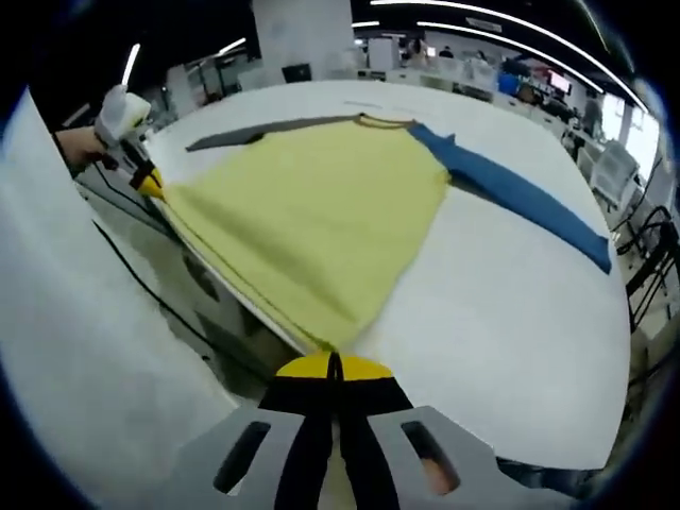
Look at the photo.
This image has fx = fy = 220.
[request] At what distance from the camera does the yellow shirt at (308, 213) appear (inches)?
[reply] 8.8 inches
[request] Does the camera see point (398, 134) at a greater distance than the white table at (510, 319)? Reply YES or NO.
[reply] YES
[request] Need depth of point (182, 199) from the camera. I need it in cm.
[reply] 26.5 centimetres
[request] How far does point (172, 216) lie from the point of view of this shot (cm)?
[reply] 24.2 centimetres
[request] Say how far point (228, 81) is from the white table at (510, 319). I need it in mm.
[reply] 6541 millimetres
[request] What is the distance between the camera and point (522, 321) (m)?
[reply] 0.125 metres
